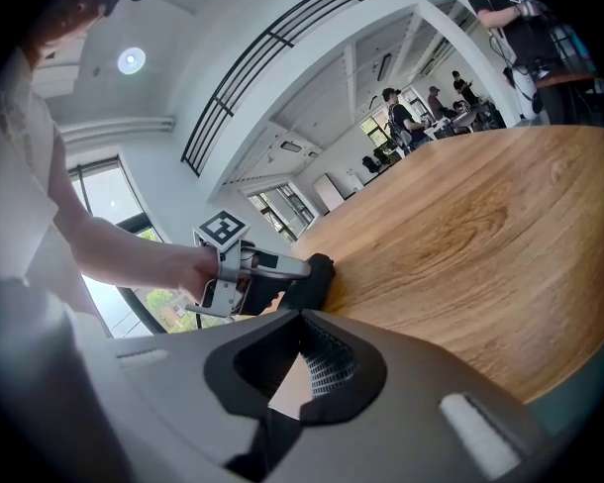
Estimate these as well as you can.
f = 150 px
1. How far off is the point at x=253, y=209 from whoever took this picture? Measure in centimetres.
Roughly 338.4 centimetres.
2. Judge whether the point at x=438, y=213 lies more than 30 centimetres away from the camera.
No.
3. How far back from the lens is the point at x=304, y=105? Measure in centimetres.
Roughly 217.9 centimetres.
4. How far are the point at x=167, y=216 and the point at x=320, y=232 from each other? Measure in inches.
Roughly 103.0 inches.
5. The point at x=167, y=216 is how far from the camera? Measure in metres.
Roughly 1.932 metres.
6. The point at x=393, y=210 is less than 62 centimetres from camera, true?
Yes.
